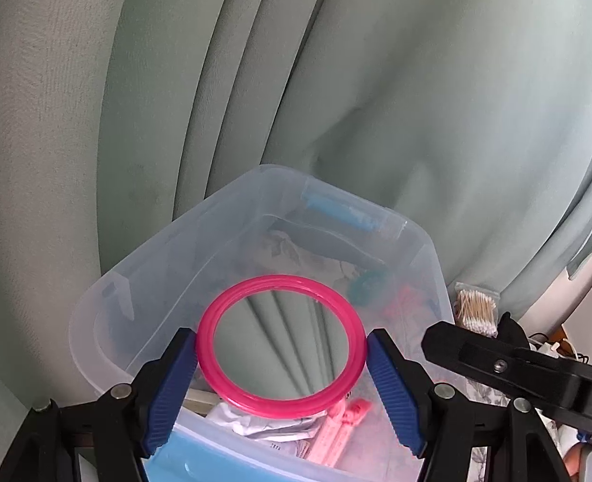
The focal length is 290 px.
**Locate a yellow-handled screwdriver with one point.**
I don't see a yellow-handled screwdriver.

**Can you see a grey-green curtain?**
yes

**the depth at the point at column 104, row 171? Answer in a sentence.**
It's about 18.1cm away.

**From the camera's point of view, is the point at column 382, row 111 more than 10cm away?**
yes

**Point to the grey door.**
I can't answer that: there isn't a grey door in the photo.

